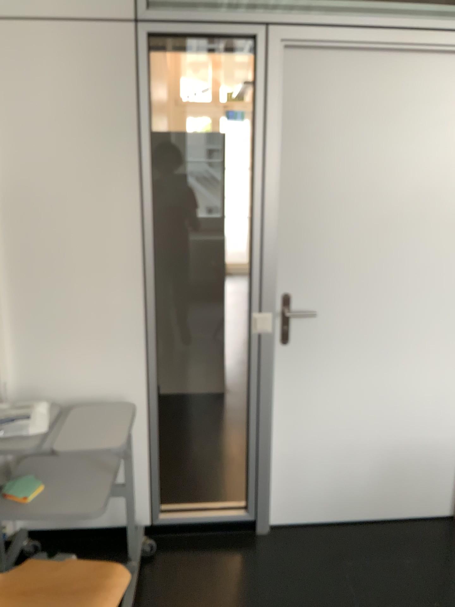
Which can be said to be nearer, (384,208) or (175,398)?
(384,208)

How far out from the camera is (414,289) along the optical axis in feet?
7.23

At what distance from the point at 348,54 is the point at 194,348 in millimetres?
2382

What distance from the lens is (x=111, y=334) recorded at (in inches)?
82.8

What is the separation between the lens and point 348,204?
2.09 metres

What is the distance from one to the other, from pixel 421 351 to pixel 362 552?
92cm

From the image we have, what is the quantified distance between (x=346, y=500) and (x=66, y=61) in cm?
221

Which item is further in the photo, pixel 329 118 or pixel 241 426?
pixel 241 426

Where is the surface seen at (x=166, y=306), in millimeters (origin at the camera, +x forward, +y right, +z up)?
(3768, -444, -66)

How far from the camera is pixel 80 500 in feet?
5.77

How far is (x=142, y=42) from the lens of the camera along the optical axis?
6.08 feet

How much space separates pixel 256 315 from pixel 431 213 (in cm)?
84

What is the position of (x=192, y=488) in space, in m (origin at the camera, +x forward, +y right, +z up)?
(2.65, -0.18, -0.99)

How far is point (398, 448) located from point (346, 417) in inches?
12.0

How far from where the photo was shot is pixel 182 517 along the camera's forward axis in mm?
2381

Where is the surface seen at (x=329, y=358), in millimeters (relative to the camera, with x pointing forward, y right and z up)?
(2248, 450, -267)

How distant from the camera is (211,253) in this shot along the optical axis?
366cm

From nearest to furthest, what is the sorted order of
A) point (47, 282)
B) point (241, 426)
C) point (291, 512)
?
point (47, 282)
point (291, 512)
point (241, 426)

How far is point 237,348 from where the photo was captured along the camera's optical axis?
420cm

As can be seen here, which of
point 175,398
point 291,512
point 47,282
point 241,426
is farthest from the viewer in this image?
point 175,398

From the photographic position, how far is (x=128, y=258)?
2.04 meters

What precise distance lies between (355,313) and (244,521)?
1.09 m

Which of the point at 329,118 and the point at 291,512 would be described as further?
the point at 291,512
